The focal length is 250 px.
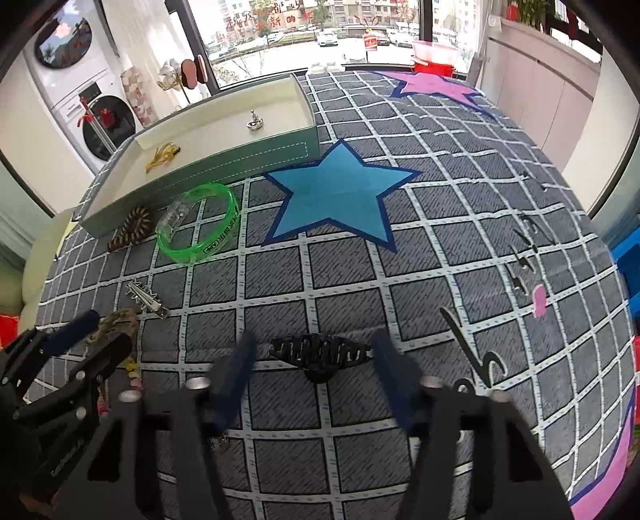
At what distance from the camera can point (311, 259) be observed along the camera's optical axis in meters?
0.156

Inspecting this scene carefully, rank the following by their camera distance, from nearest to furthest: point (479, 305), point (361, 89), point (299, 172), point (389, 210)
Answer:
point (479, 305) < point (389, 210) < point (299, 172) < point (361, 89)

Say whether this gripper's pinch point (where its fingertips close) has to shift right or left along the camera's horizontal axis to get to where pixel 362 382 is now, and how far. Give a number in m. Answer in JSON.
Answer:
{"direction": "right", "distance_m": 0.024}

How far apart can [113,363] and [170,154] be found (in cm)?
26.0

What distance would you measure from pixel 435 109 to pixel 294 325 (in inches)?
12.25

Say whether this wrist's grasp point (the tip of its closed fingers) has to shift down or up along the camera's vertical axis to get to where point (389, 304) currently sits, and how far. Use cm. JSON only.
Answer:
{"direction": "up", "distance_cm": 1.9}

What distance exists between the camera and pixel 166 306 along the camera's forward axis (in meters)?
0.155

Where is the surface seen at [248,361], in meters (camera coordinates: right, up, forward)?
(-0.025, -0.033, 0.087)

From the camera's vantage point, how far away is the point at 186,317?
14.8cm

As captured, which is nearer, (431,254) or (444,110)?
(431,254)

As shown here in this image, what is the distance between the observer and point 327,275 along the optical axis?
0.487ft

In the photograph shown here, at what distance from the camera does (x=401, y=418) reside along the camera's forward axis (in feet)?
0.222

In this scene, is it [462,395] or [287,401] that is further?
[287,401]

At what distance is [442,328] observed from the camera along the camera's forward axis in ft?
0.399

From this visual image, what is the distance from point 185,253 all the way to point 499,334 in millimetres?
212

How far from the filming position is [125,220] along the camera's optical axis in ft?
0.683

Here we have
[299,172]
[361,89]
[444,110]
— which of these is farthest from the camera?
[361,89]

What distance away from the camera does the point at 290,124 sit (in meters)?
0.245

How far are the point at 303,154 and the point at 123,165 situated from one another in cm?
30.4

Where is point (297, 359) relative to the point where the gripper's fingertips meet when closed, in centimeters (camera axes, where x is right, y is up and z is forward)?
(-0.8, -0.3, -2.3)

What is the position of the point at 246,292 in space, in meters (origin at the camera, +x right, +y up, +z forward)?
(-0.042, -0.012, 0.151)

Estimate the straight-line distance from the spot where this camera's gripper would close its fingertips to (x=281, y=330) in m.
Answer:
0.021

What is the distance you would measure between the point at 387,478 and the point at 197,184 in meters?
0.260

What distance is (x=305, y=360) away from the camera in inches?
4.18

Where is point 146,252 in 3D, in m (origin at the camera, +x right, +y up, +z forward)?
(-0.151, 0.019, 0.185)

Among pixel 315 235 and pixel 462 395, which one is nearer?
pixel 462 395

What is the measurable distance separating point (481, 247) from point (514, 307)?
0.155 ft
